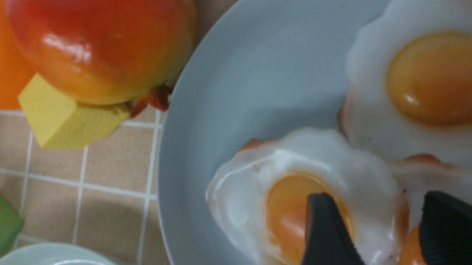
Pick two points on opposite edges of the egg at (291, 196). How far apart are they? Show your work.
Real span ~ 9.0 cm
Edge pixels: (205, 196), (403, 196)
Span in the image = 403 - 205 = 198 px
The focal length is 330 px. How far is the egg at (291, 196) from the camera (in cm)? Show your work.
Distance = focal length * real span / span in the image = 330 * 9.0 / 198 = 15.0 cm
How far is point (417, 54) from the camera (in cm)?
13.9
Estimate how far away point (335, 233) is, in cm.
9.0
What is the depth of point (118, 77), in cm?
14.8
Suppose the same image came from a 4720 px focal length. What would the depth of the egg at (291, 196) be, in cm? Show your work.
Distance = focal length * real span / span in the image = 4720 * 9.0 / 198 = 214.5 cm
